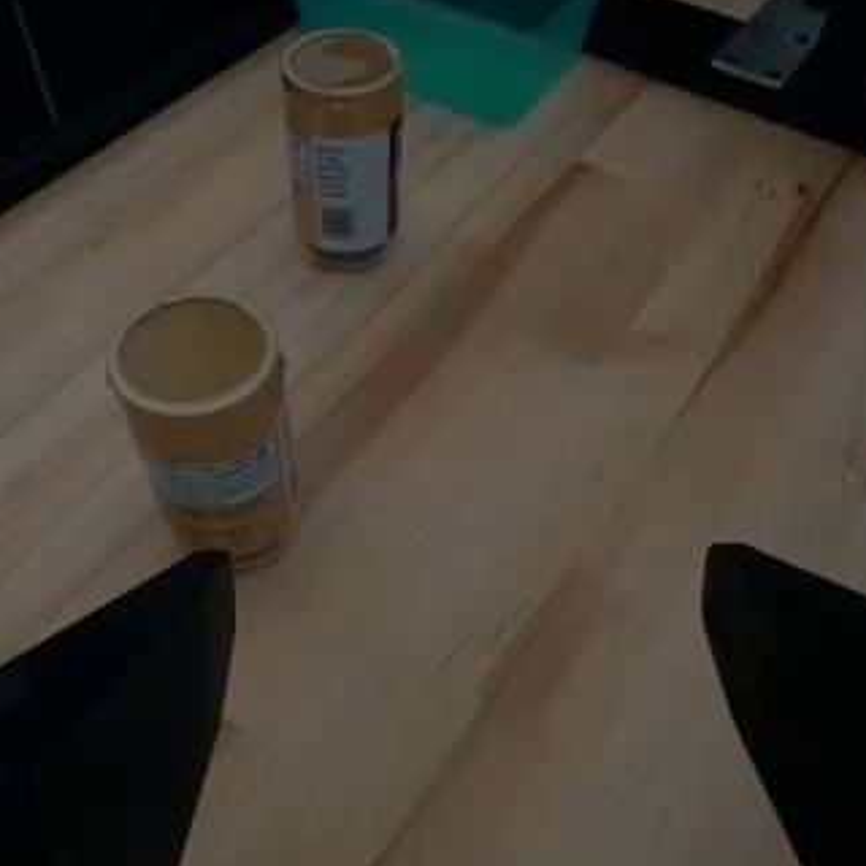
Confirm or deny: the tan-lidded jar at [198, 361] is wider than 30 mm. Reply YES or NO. YES
